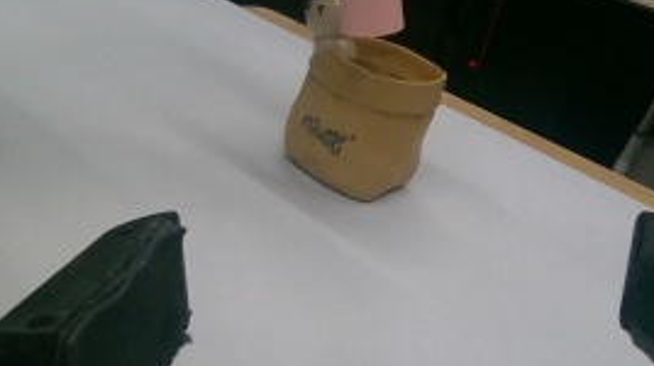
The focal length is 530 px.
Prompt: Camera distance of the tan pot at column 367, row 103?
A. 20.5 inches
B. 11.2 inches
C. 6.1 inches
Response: B

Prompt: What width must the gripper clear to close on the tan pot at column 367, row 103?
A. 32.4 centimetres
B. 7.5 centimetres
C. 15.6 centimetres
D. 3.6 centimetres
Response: B

